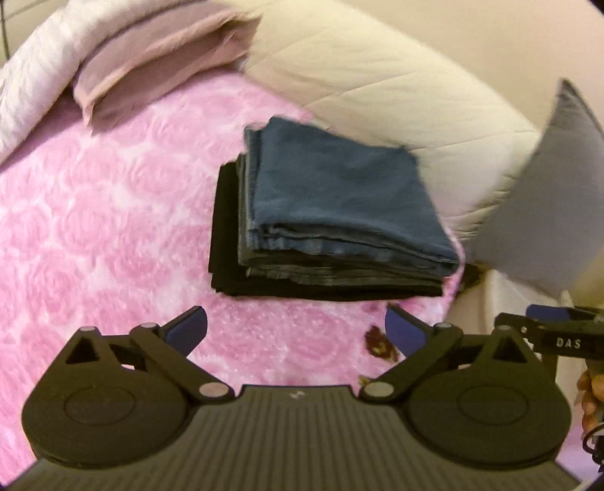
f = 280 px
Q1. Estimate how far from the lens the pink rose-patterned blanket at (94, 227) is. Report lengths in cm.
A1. 36.2

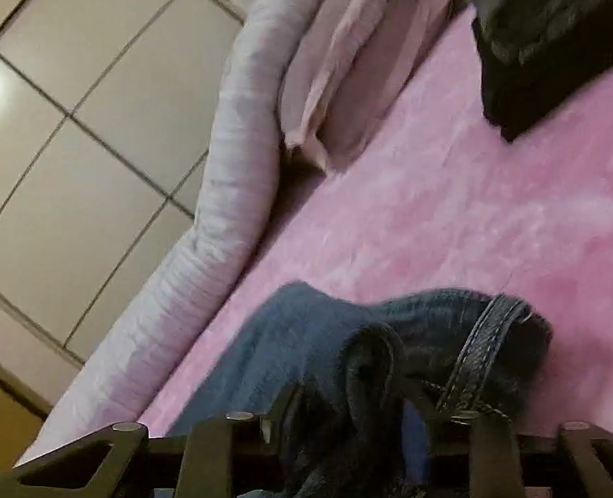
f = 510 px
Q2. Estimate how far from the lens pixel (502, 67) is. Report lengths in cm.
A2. 31.8

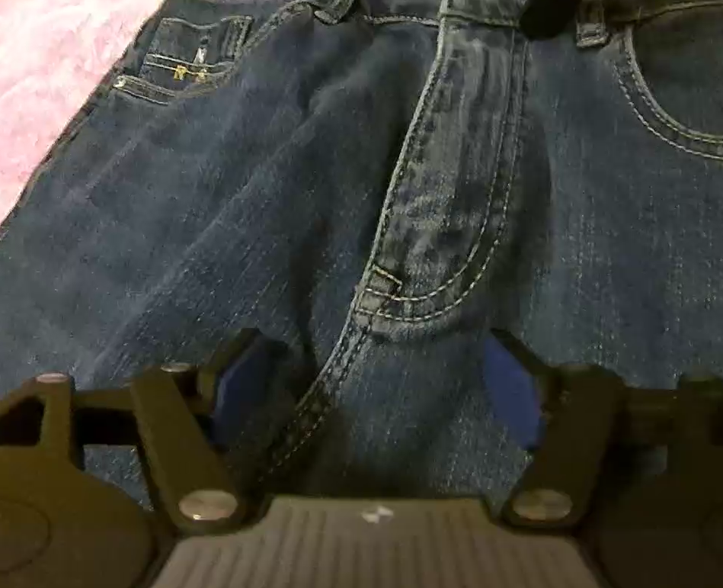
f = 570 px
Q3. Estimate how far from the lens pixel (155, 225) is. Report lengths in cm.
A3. 21.1

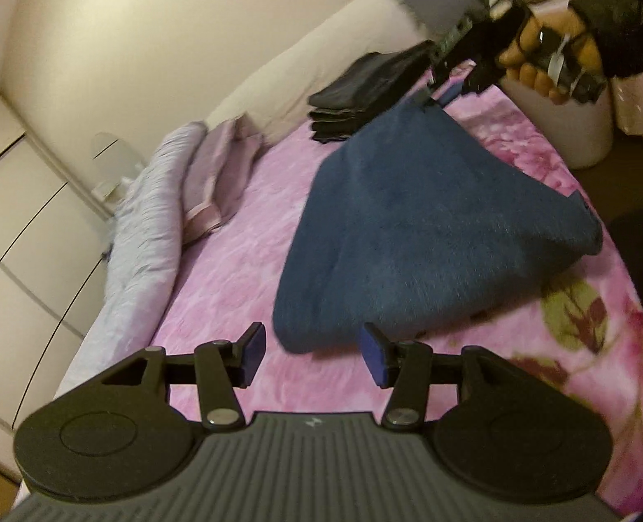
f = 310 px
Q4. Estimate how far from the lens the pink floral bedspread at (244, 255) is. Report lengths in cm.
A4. 61.6

